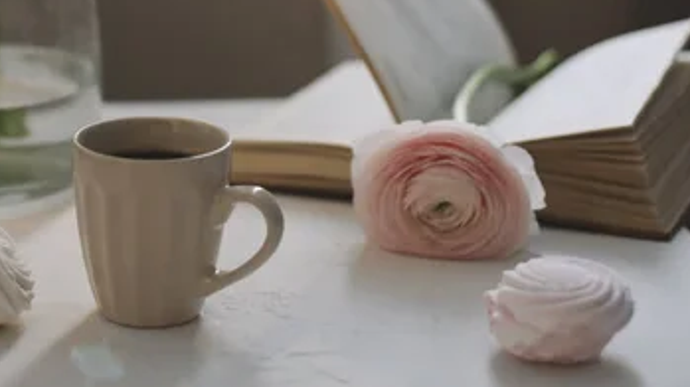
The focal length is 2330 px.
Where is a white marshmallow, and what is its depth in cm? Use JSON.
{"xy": [558, 309], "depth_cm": 105.3}
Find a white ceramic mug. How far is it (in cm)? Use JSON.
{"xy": [161, 216], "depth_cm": 107.4}
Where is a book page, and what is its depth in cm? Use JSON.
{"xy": [596, 87], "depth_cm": 129.7}
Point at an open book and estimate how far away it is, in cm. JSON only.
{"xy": [566, 123], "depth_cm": 124.1}
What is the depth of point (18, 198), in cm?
123.1
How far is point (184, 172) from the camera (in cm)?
107.0
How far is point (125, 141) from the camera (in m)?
1.115
